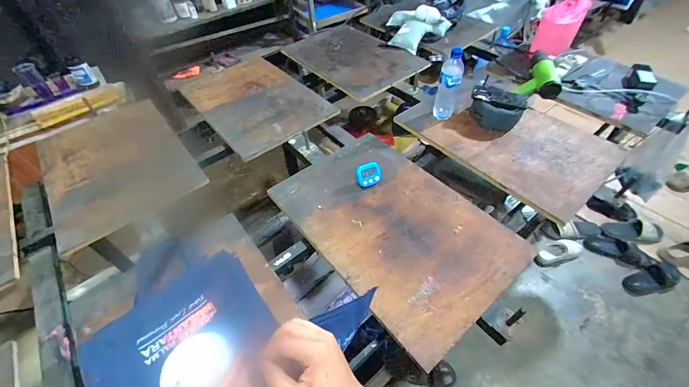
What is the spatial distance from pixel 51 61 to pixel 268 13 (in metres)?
1.47

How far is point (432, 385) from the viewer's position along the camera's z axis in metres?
1.30

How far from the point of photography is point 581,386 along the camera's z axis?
4.390ft

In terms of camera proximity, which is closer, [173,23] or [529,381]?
[529,381]

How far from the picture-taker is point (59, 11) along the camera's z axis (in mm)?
1891

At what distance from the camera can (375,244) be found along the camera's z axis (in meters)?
0.75

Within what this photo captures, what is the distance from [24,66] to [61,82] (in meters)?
0.17

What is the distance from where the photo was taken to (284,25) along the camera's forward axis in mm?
2565

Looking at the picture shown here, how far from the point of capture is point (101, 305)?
700mm

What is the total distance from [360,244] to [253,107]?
2.482ft

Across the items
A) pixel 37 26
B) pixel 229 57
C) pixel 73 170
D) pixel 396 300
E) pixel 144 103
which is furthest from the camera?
pixel 229 57

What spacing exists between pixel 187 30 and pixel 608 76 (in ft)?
7.97

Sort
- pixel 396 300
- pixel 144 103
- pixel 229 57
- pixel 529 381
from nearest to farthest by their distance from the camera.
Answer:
pixel 396 300
pixel 144 103
pixel 529 381
pixel 229 57

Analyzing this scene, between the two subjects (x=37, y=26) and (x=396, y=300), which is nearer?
(x=396, y=300)

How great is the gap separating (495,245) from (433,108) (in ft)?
1.85

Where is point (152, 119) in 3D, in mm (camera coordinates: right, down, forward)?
(-729, -281, 1164)

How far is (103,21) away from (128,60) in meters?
0.24

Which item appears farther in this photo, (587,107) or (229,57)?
(229,57)

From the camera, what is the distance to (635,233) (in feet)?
6.07

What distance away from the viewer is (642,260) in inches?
69.19

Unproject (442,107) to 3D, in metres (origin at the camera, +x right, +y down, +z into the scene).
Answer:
(0.336, -0.294, 1.050)

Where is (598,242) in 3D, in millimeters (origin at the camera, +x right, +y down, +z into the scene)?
(1445, 280, 1742)

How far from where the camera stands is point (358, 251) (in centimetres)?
74.5
